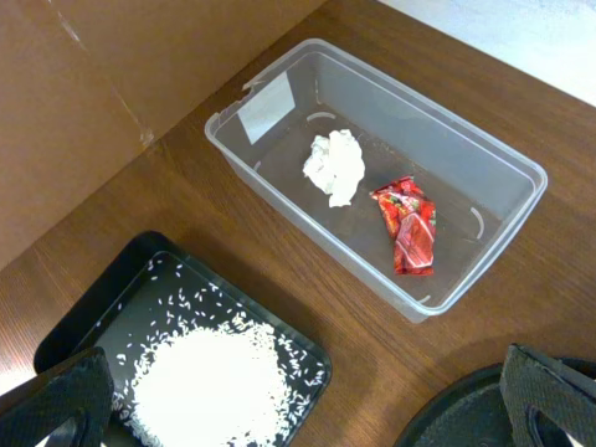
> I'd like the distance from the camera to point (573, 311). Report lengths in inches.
around 15.7 in
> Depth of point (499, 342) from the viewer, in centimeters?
around 39.7 cm
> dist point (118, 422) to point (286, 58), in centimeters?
around 43.8 cm
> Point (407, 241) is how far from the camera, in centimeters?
around 42.5 cm
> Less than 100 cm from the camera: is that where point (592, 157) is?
yes
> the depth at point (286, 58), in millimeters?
around 483 mm
